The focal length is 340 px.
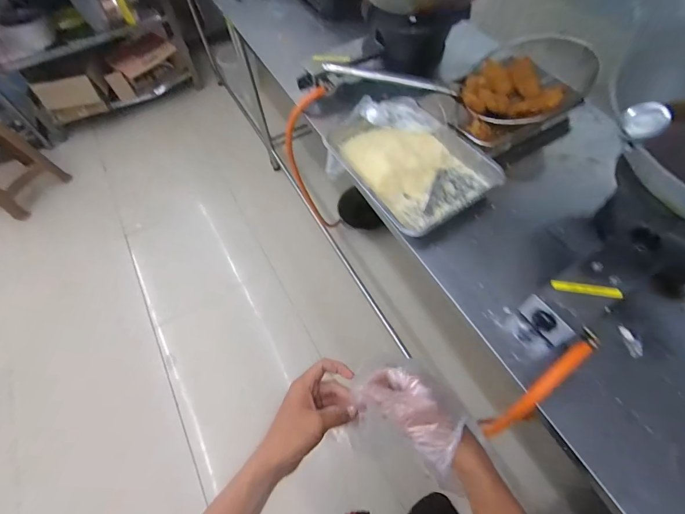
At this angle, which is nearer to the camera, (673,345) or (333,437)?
(673,345)

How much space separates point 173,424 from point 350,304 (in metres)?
1.204

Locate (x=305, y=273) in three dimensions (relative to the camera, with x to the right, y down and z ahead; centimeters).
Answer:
(-20.0, 8.9, 184.2)

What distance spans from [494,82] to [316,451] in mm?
1586

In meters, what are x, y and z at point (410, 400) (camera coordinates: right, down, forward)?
(0.078, 0.166, 0.394)

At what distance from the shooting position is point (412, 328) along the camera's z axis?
60.84 inches

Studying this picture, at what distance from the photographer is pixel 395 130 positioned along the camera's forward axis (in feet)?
3.083

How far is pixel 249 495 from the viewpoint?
35.3cm

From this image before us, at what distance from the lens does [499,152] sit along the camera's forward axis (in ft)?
2.734

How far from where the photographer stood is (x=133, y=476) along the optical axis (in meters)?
1.751

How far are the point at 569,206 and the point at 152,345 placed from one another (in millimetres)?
1856

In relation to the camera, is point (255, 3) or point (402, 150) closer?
point (402, 150)

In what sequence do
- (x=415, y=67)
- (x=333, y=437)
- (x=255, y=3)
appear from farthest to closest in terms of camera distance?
(x=333, y=437) > (x=255, y=3) > (x=415, y=67)

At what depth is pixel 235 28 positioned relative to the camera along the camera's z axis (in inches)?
53.77

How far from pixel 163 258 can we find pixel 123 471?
1148mm

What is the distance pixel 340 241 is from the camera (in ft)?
5.880

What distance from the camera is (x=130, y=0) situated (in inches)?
83.63

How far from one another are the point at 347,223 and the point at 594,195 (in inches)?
44.53

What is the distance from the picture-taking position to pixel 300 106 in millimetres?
1030

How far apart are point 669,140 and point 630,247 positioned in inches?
13.99

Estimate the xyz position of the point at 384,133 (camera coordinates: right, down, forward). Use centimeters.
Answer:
(11.6, -33.8, 93.3)

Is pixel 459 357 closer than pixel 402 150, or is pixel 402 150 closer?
pixel 402 150

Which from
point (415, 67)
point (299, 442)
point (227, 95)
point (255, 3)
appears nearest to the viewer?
point (299, 442)
